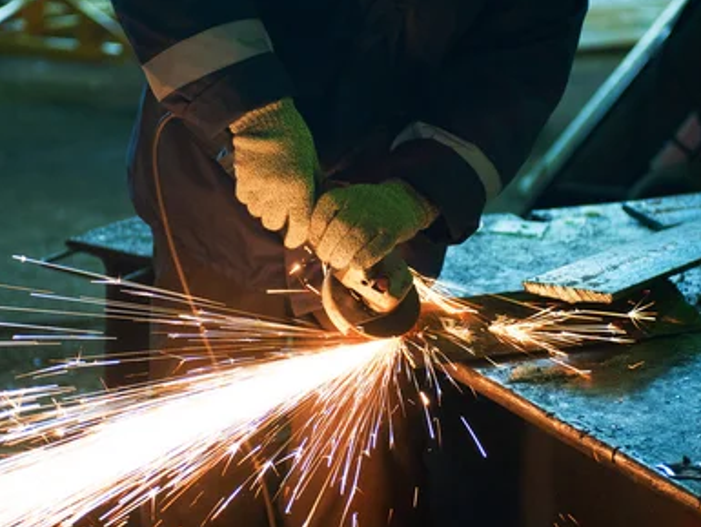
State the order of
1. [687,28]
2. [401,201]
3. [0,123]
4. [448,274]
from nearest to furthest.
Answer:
[401,201]
[448,274]
[687,28]
[0,123]

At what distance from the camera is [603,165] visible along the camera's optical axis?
454 centimetres

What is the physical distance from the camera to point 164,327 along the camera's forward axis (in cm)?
234

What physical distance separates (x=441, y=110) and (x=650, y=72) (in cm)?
238

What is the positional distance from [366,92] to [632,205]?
1.05 meters

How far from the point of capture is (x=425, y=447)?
8.10ft

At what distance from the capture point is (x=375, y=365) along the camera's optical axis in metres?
2.40

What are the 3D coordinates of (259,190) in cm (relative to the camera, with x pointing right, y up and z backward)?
(-16, 12, -203)

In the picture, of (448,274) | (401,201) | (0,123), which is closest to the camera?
(401,201)

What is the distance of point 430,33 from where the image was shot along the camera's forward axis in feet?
7.29

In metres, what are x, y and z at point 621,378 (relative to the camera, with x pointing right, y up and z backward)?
(0.47, -0.20, -2.05)

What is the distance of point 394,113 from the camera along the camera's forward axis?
7.63ft

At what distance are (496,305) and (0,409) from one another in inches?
80.0

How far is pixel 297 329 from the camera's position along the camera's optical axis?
7.73 ft

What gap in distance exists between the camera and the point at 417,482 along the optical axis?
8.00 feet

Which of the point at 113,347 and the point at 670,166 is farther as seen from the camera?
the point at 670,166

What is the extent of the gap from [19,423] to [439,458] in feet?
4.83

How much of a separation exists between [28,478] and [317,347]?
0.70 metres

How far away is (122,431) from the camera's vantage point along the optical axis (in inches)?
97.3

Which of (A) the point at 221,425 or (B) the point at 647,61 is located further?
(B) the point at 647,61

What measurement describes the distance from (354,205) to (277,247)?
277 mm

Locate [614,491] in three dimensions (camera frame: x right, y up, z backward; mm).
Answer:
(466, -402, -2092)

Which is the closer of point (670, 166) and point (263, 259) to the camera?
point (263, 259)
